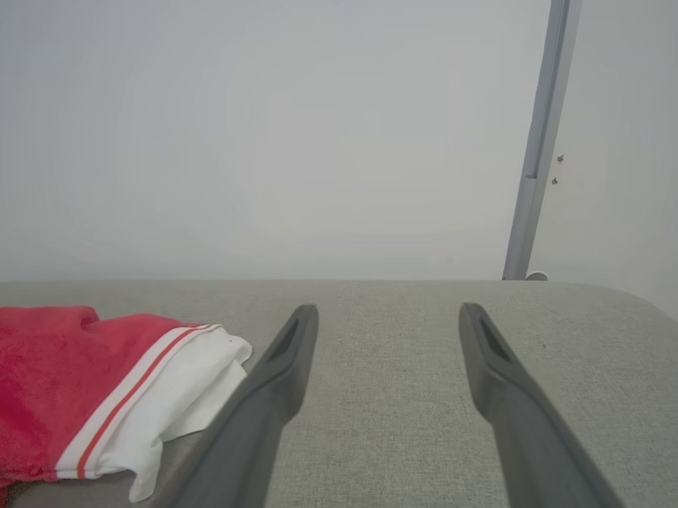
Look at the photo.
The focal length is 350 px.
1. Tell me the distance between point column 585, row 360 and point column 264, row 466. (in cm) Roughly is fine. Tell me briefly.
About 32cm.
2. Is point column 30, row 301 further back in the scene than point column 585, row 360?
Yes.
3. How far into the scene is point column 575, row 221, counting from the camera in cm? Roughly is fine. Tell me briefly.
About 61cm from the camera.
4. Does point column 319, row 253 appear deeper in the image than point column 264, row 466?
Yes.
5. Let me know whether point column 141, row 271 is farther from the camera than 100cm.
No.
6. How far away does point column 82, row 473 sit from the point where this was shot in cm? Roughly is fine. Tell me briefly.
Roughly 20cm.
